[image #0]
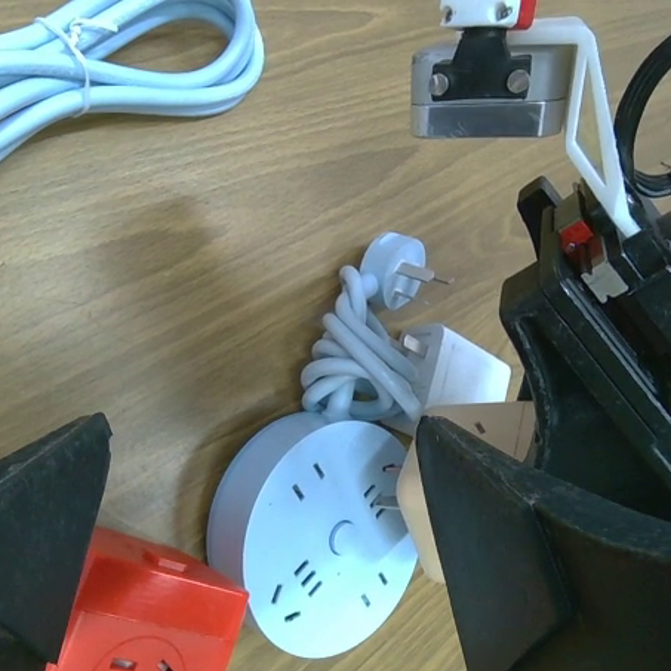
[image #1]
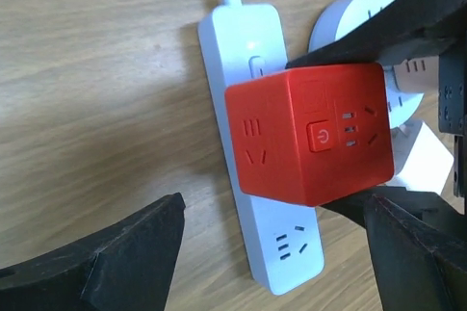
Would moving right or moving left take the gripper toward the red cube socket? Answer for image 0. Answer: left
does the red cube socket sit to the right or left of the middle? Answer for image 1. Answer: right
